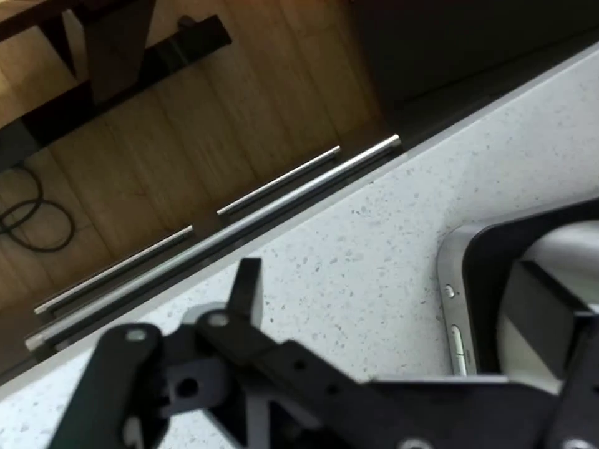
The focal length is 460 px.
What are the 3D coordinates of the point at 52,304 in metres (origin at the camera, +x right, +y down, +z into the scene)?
(-0.233, 0.076, 0.430)

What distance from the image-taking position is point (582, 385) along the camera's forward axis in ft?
0.28

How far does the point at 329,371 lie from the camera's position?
8.9 cm

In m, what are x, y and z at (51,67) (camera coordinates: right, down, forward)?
(-0.561, -0.355, 1.035)

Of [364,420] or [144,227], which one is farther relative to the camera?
[144,227]

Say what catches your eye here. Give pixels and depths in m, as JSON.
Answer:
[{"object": "long split button", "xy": [459, 349], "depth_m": 0.322}, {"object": "small round button", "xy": [449, 291], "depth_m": 0.318}]

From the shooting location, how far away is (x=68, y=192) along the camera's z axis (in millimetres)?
1046

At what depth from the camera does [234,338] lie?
0.11 m

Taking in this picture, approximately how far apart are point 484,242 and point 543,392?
22.8cm

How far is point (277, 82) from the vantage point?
1.20 m

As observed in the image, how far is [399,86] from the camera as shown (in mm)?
1194

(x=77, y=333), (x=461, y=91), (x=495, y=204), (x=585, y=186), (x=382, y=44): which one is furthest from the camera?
(x=382, y=44)

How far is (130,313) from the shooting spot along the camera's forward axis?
0.909ft

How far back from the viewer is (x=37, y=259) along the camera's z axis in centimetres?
103.0

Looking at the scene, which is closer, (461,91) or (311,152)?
(461,91)

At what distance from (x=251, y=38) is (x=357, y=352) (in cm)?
104.5

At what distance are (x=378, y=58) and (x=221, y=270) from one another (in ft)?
3.51

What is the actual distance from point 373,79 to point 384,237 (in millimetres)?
1059
